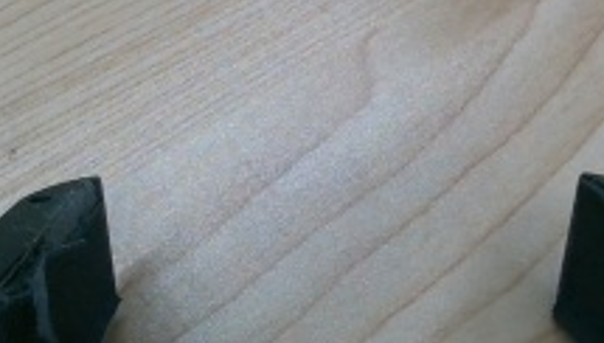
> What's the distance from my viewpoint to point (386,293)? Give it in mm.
107
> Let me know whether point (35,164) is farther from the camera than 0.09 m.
Yes
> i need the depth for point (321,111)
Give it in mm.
126
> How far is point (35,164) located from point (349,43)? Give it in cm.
6.9
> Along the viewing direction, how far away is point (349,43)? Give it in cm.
13.5
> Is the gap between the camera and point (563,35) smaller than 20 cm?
Yes
